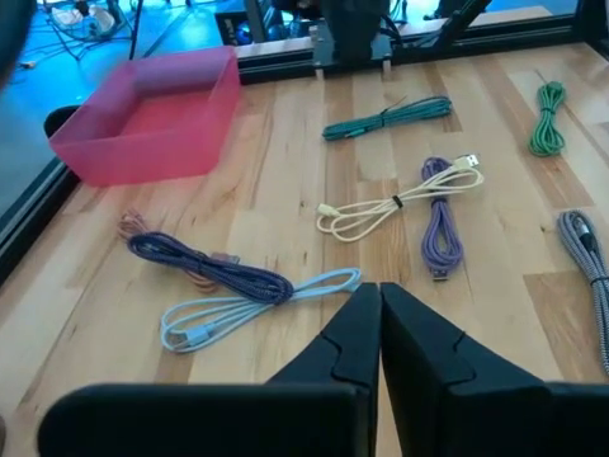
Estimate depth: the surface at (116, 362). From where the picture was taken, the surface at (116, 362) is about 0.342 meters away.
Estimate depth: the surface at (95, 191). From where the picture was taken, the surface at (95, 191) is about 0.540 meters away.
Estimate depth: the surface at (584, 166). From where the picture was taken, the surface at (584, 166) is about 0.394 meters away.
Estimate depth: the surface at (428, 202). From where the picture was taken, the surface at (428, 202) is about 0.404 meters away.
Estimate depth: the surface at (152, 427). From where the picture was taken, the surface at (152, 427) is about 0.037 meters away.
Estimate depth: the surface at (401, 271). From where the picture was taken, the surface at (401, 271) is about 0.348 meters away.
